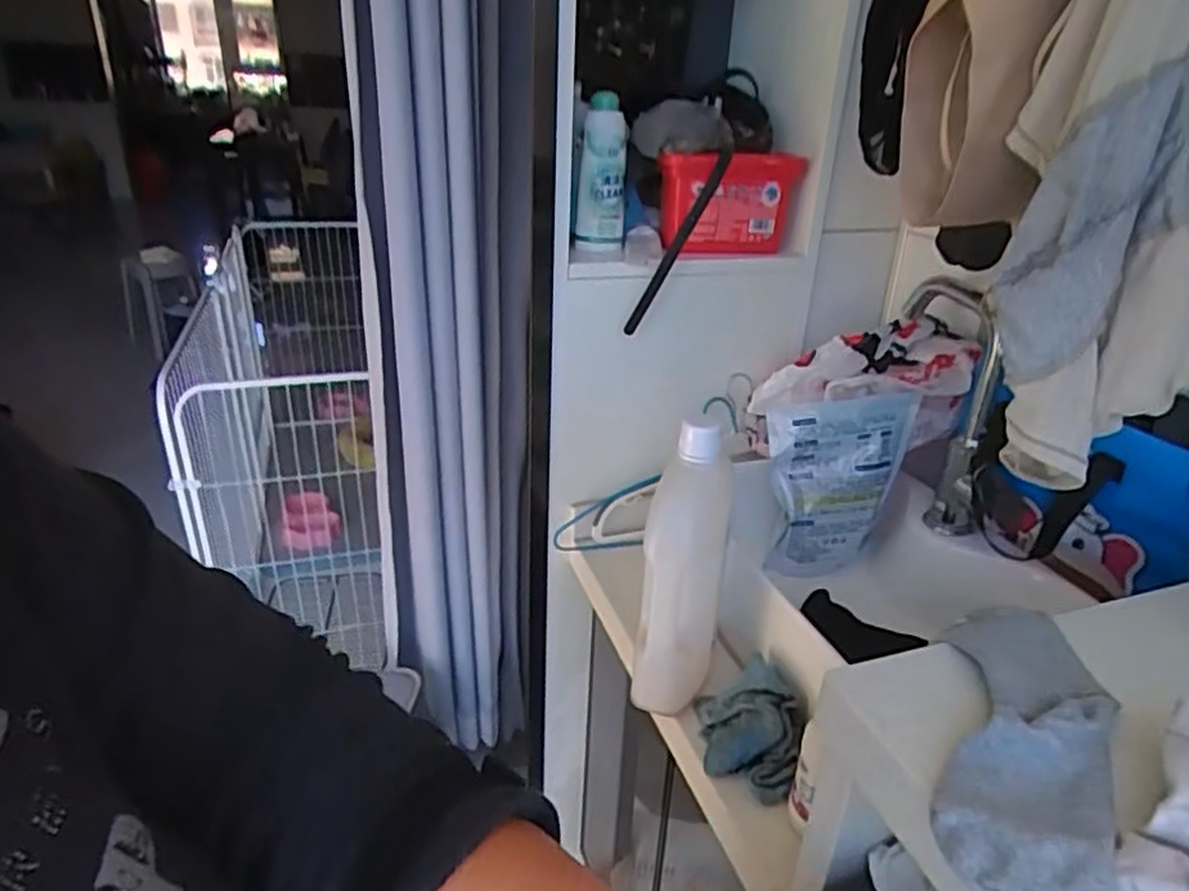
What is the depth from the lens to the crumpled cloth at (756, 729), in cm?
69.7
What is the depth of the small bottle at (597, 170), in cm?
90.1
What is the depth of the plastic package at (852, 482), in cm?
88.4
